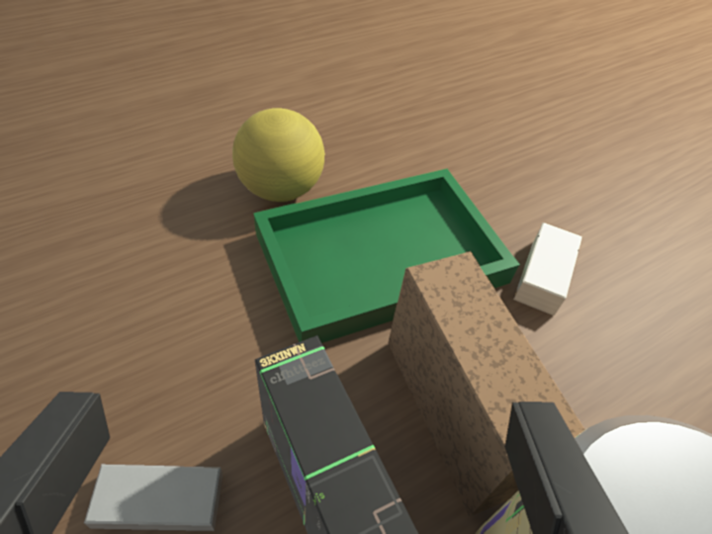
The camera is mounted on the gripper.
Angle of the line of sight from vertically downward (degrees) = 39
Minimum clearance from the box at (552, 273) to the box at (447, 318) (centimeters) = 5
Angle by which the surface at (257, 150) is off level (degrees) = 50
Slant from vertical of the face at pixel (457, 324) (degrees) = 90
